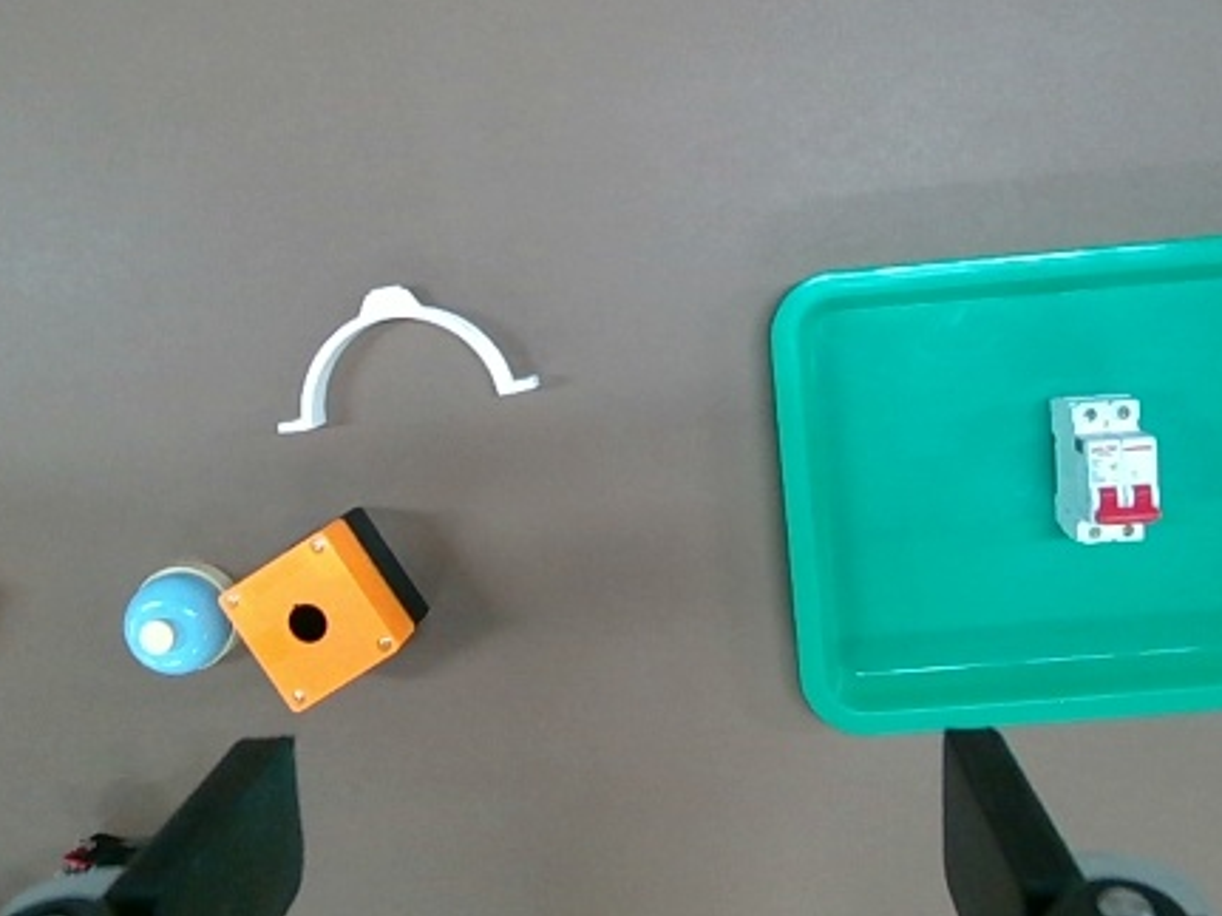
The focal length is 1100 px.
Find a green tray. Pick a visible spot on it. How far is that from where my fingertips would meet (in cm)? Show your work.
Where the fingertips would meet: at (620, 752), depth: about 16.4 cm
Green tray: at (815, 492), depth: about 61.5 cm
Forward = object depth - fingertip depth = 61.5 - 16.4 = 45.1 cm
Right of the fingertips: about 7.9 cm
Down from the fingertips: about 1.8 cm
Distance = sqrt(forward^2 + right^2 + down^2) = sqrt(45.1^2 + 7.9^2 + 1.8^2) = 45.8 cm
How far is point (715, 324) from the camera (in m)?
0.630
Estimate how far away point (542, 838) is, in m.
0.666
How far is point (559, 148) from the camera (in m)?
0.624
